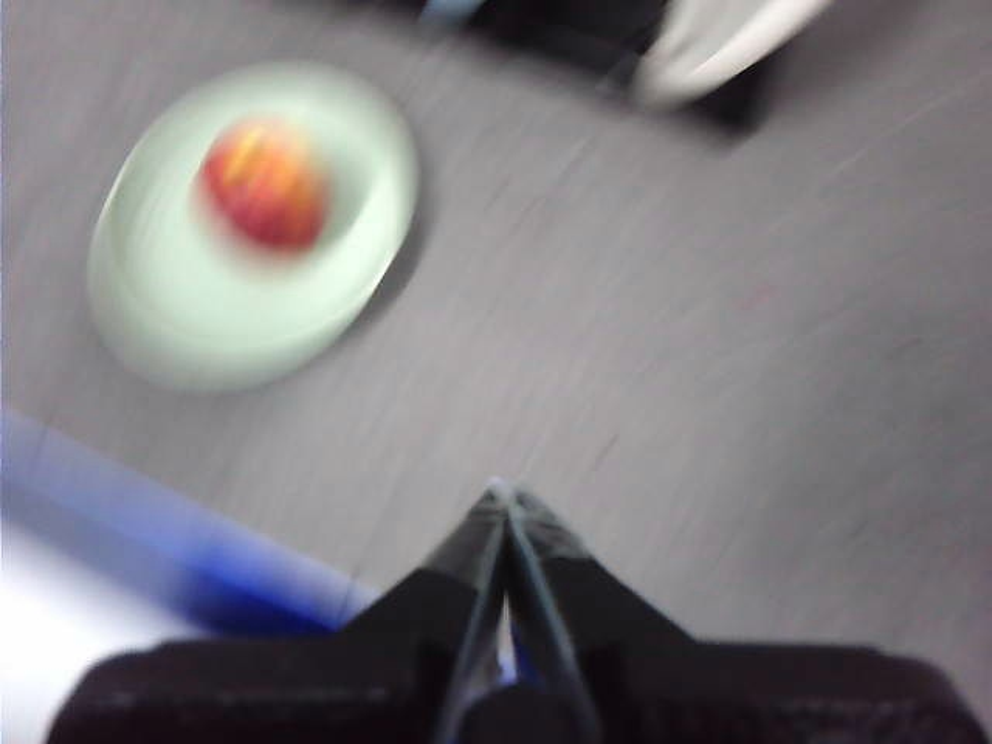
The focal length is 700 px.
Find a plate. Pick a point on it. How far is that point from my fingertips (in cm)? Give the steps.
Where the fingertips would meet: pixel (507, 504), depth ≈ 13.4 cm
Plate: pixel (172, 310), depth ≈ 46.3 cm
Forward = object depth - fingertip depth = 46.3 - 13.4 = 32.9 cm
Right of the fingertips ≈ -22.1 cm
Down from the fingertips ≈ -6.5 cm
Distance = sqrt(forward^2 + right^2 + down^2) = sqrt(32.9^2 + (-22.1)^2 + (-6.5)^2) = 40.2 cm
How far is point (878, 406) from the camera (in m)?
0.415
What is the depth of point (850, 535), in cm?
38.9
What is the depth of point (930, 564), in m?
0.381
